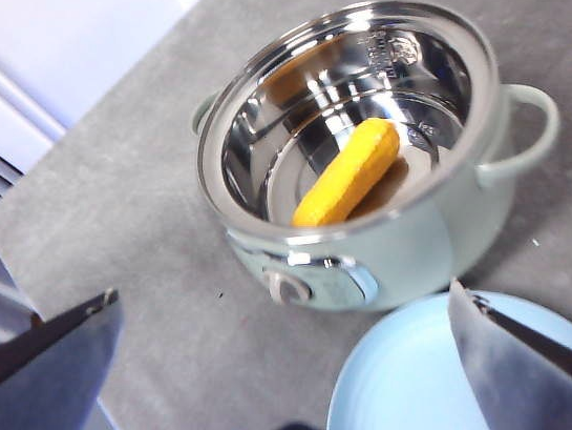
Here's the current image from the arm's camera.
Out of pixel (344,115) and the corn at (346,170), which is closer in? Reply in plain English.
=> Pretty sure it's the corn at (346,170).
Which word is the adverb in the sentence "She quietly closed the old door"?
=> quietly
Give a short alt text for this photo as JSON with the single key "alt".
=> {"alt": "A yellow corn-like item inside a two-handled metal-lined pot, beside a light blue dish on a grey surface"}
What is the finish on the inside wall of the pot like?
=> Shiny and reflective, like polished metal
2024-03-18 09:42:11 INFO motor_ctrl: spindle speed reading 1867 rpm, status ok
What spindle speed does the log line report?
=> 1867 rpm
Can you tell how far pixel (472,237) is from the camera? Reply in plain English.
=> About 13.4 in from the camera.
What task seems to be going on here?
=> Moving a food item into or out of a pot
